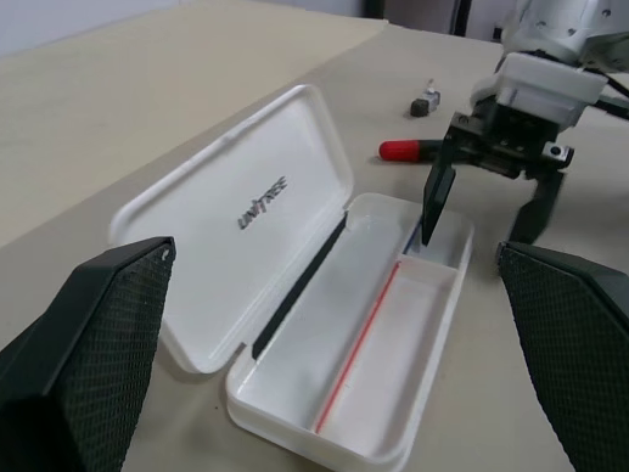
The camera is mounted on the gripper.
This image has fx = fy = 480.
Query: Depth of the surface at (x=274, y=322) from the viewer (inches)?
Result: Approximately 11.0in.
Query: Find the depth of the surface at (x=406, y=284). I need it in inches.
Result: 12.2in, roughly.
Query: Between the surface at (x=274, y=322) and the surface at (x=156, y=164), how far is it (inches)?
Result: That's roughly 9.1in.
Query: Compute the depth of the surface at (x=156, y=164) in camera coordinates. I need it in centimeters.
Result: Looks like 43.7cm.
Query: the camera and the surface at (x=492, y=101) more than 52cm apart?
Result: nope
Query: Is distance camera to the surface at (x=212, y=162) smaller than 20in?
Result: yep
